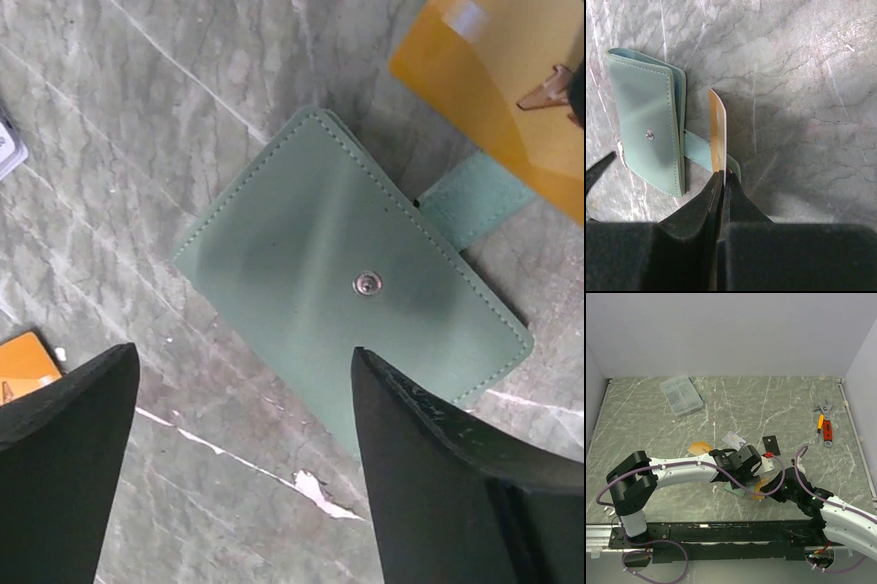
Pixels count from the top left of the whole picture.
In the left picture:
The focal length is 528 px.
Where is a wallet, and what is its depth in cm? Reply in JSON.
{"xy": [333, 269], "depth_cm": 16.8}
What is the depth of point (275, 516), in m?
0.238
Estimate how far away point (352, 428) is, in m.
0.192
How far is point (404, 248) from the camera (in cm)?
15.9
